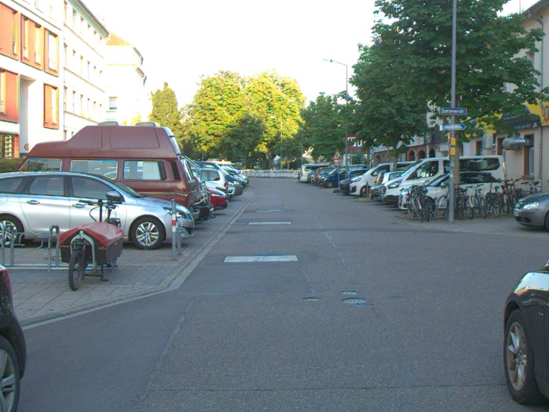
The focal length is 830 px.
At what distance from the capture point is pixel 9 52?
4791 centimetres

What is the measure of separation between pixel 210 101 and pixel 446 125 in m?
50.8

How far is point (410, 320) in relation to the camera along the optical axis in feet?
27.8

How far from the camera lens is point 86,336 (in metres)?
8.03

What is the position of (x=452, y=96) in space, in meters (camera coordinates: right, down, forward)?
(6.24, -3.65, 28.69)

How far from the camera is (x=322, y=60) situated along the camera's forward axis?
182 ft

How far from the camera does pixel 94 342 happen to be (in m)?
7.74

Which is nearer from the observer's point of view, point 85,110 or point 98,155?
point 98,155

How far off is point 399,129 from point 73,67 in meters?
32.8

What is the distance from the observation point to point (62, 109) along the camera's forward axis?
59588 millimetres

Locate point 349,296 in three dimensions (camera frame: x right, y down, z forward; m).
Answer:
(0.91, 1.04, 10.06)

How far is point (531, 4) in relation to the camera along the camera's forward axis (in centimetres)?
3499

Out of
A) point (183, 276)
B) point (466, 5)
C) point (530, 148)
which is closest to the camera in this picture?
point (183, 276)

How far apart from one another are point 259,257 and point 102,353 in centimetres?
767

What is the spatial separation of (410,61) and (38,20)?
3435cm

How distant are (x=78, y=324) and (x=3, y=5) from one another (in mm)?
42141

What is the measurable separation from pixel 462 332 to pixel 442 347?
1.97 ft

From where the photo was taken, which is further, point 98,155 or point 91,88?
point 91,88

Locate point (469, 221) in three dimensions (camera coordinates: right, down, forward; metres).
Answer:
(5.73, 0.44, 24.25)

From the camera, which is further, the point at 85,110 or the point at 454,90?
the point at 85,110

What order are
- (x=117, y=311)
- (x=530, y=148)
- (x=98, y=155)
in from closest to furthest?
(x=117, y=311) → (x=98, y=155) → (x=530, y=148)

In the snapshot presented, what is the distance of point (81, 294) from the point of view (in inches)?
420

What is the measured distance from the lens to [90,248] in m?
11.2
